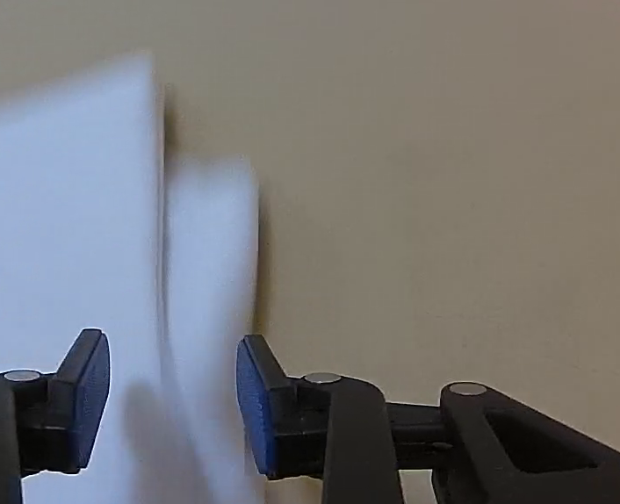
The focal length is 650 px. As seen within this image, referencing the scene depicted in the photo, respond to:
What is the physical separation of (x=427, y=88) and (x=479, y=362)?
118 mm

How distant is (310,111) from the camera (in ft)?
0.891

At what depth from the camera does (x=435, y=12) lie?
0.289 m

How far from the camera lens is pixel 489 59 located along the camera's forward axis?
0.887ft

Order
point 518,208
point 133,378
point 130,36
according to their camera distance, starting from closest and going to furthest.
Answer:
1. point 133,378
2. point 518,208
3. point 130,36

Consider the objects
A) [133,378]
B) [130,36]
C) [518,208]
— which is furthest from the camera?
[130,36]

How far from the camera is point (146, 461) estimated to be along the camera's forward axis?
17.7 centimetres

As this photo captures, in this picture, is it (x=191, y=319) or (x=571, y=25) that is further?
(x=571, y=25)

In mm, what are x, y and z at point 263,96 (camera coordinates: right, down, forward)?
(-19, -67, 280)

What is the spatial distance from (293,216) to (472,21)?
0.417 ft

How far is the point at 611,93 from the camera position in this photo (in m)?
0.252

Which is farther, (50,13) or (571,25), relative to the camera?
(50,13)

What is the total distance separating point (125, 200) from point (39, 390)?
161mm

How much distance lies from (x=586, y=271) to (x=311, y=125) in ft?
0.408

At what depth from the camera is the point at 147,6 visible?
0.327m

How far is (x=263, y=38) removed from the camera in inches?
11.75

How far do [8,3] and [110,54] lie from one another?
109 mm

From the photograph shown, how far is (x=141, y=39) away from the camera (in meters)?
0.313

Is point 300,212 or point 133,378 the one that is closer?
point 133,378

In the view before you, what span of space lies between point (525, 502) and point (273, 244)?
0.182 meters

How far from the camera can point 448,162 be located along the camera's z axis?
249mm

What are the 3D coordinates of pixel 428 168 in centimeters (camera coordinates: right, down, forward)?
(4.6, -3.1, 25.0)

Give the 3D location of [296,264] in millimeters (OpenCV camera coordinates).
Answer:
(-5, 5, 239)
